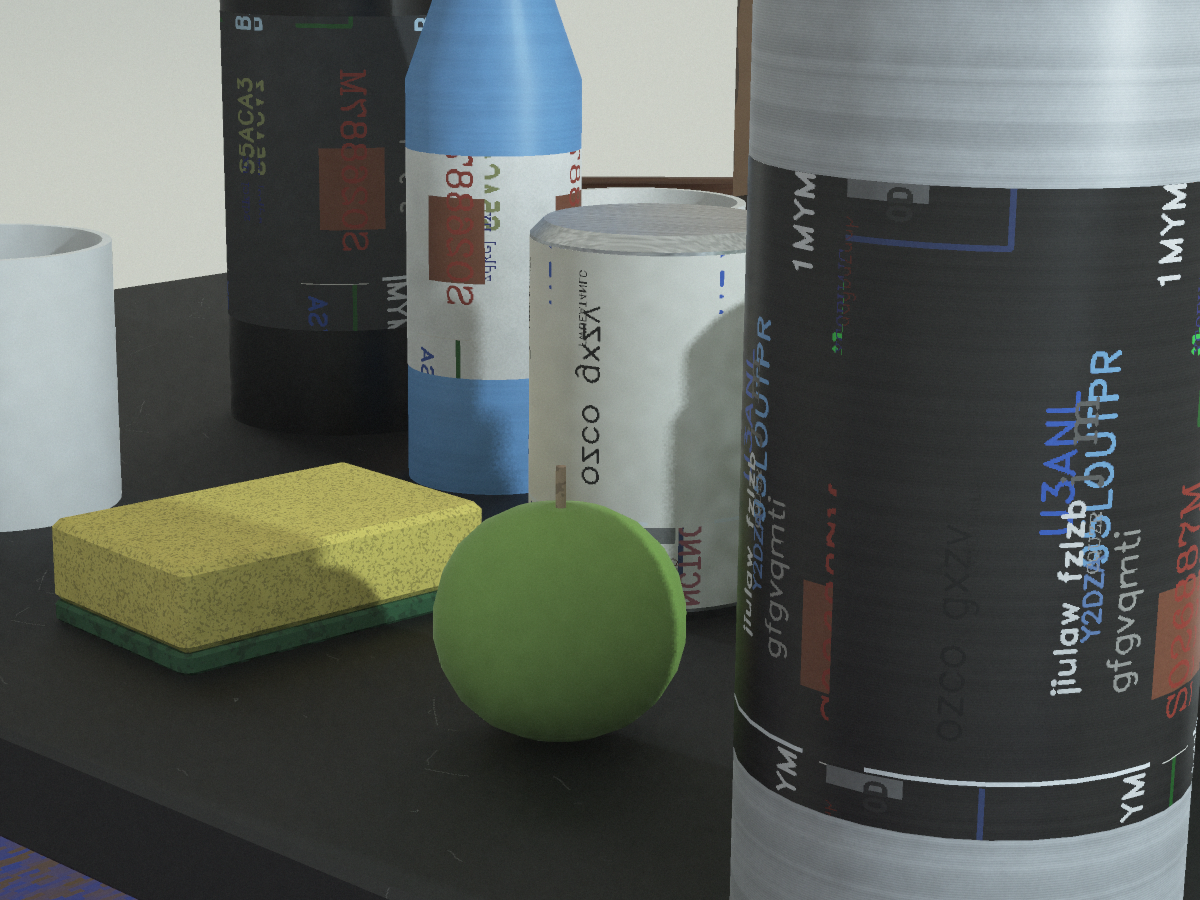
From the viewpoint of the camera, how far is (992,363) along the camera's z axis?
1.275 feet

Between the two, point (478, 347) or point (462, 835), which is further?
point (478, 347)

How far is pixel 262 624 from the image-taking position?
2.034ft

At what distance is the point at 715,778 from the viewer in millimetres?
542

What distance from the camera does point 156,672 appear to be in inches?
24.04

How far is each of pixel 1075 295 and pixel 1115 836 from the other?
0.100 metres

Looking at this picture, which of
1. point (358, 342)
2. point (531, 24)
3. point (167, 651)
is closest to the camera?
point (167, 651)

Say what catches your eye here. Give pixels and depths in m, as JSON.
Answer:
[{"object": "sponge", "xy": [257, 564], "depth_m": 0.615}, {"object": "can", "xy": [644, 376], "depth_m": 0.635}]

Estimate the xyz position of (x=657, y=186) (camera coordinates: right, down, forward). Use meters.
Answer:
(0.058, -0.264, 2.322)

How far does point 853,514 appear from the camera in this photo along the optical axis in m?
0.404

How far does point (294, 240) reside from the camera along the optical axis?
0.856 m

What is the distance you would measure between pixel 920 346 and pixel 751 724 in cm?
8.6

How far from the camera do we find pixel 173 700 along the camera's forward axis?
590 mm

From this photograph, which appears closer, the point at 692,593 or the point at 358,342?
the point at 692,593

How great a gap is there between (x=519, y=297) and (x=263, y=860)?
0.307 meters

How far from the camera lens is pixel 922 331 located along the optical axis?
39.0 centimetres

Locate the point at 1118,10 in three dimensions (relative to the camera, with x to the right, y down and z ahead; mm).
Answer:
(84, -71, 376)

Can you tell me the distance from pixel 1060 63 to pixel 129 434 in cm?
55.7
